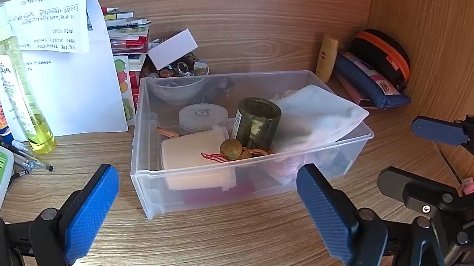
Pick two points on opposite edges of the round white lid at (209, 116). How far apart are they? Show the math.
True size ≈ 6.3 cm
Endpoints: (178, 118), (228, 116)
Size in pixels = √((228 − 178)² + (118 − 116)²) = 50 px
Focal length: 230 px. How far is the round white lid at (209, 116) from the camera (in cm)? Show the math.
Distance = focal length × true size ÷ size in pixels = 230 × 6.3 ÷ 50 = 29.0 cm
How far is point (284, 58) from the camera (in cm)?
46.6
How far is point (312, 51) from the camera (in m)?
0.468
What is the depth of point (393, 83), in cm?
34.5
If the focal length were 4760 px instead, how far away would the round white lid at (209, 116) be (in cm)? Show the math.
Distance = focal length × true size ÷ size in pixels = 4760 × 6.3 ÷ 50 = 599.8 cm
